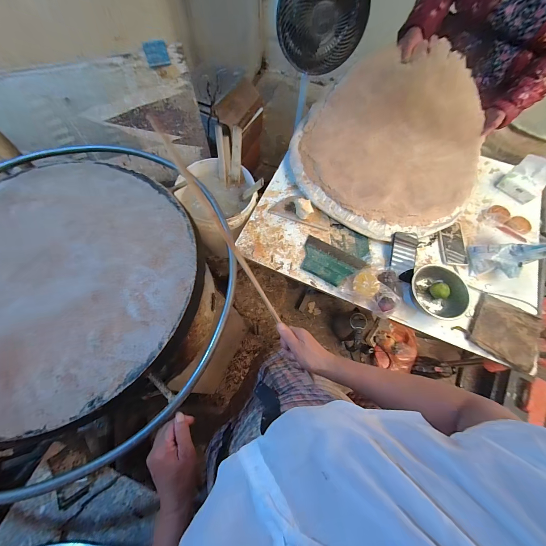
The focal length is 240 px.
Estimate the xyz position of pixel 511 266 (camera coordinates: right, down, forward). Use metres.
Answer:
(0.726, -0.020, 0.742)

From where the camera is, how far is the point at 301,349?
0.438 metres

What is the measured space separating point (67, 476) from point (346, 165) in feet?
3.529

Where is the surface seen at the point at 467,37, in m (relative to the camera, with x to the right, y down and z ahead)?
(0.693, -0.838, 0.867)

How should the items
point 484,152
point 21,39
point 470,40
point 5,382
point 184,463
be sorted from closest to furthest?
1. point 184,463
2. point 5,382
3. point 21,39
4. point 470,40
5. point 484,152

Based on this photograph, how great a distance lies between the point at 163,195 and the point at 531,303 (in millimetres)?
1113

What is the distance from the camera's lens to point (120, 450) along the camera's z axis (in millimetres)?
441

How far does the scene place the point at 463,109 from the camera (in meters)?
0.820

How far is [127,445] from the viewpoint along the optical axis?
0.444m

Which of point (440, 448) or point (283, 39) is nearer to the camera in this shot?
point (440, 448)

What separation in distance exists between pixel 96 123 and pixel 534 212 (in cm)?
155.9

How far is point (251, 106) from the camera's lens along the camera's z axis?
133.4cm

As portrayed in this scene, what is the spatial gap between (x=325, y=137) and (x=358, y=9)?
1.161 ft

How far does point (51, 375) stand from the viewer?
1.554ft

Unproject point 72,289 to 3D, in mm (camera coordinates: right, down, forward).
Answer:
(-445, 37, 539)

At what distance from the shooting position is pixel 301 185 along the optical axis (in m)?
0.869

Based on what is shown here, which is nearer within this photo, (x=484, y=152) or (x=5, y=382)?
(x=5, y=382)

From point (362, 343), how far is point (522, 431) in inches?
45.80

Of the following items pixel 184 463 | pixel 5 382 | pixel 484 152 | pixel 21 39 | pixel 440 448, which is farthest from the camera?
pixel 484 152

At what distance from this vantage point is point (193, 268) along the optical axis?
0.566 metres

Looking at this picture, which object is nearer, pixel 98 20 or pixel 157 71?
pixel 157 71

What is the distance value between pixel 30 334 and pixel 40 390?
0.387 feet

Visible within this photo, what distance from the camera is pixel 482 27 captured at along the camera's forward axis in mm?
810
